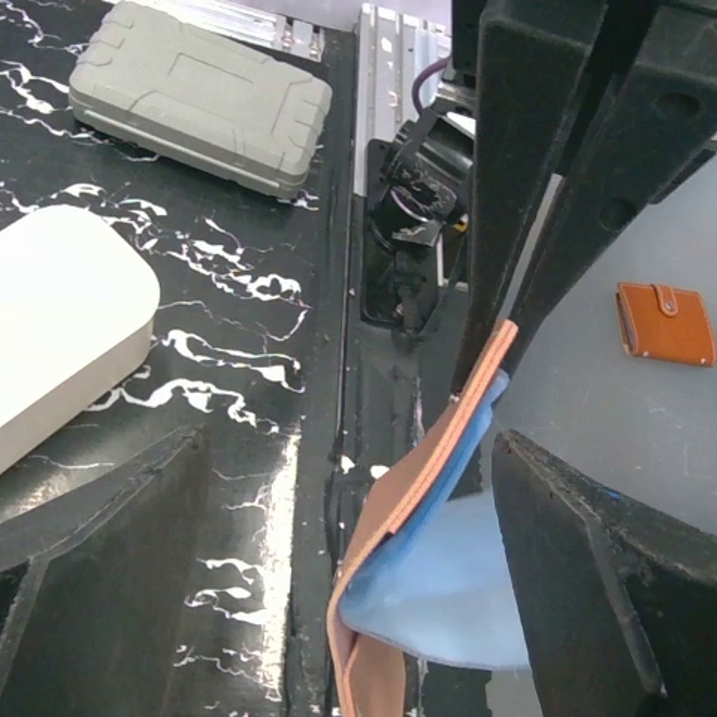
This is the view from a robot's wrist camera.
How far forward must the end effector still travel before its fingertips come level with the white tray at (x=23, y=324)? [inches] Round it.
=> about 9 inches
In this wrist-cam shot, is the white tray at (x=23, y=324) on the left or the right side of the fingers?
=> left
